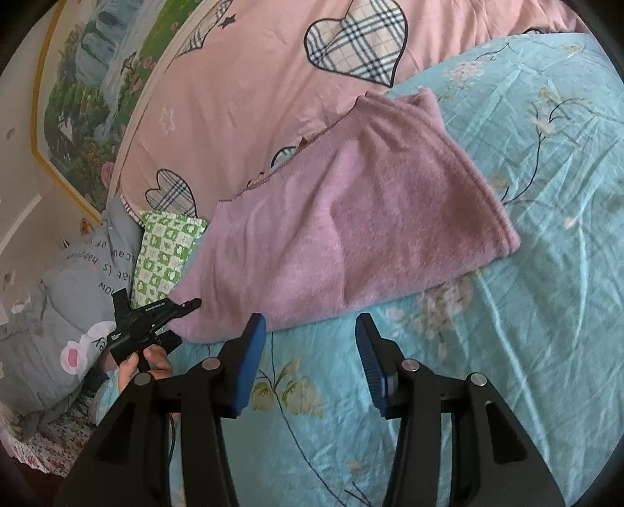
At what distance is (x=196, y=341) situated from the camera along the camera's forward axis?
33.3 centimetres

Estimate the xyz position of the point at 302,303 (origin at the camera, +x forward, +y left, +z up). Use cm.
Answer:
(21.6, 0.7, -4.2)

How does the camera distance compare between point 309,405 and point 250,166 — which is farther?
point 250,166

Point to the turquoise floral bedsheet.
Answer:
(546, 312)

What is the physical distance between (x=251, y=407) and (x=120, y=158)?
1.095 m

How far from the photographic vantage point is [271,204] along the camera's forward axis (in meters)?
0.305

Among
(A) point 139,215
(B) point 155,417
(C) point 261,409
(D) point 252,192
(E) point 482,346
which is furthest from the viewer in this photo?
(A) point 139,215

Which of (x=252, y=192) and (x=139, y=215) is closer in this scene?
(x=252, y=192)

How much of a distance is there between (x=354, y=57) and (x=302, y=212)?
0.298 meters

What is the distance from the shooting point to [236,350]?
0.282ft

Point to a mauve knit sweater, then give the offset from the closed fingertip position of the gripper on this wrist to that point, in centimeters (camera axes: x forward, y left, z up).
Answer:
(351, 218), offset (8.7, -3.7, 7.2)

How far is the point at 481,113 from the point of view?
0.166 m

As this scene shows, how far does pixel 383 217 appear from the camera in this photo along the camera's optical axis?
0.642 ft

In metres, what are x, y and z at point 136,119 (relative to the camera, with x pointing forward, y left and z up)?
(0.594, 0.632, 0.503)

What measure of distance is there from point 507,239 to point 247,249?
10.90 inches

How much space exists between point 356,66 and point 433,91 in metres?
0.151

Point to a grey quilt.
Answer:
(59, 312)

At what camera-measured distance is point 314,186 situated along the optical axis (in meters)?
0.272

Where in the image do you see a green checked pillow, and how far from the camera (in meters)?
(164, 254), 0.593 meters

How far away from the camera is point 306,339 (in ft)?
0.676

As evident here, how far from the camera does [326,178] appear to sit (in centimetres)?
25.7
